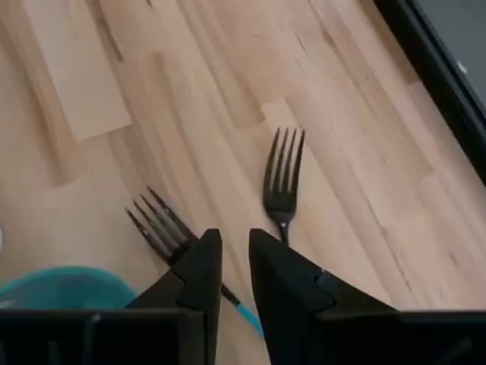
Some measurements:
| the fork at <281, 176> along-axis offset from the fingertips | 13.5 cm |
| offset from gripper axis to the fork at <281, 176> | Right by 4.4 cm, then down by 2.5 cm |
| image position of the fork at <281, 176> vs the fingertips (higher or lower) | Higher |
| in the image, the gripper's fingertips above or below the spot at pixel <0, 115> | Below |
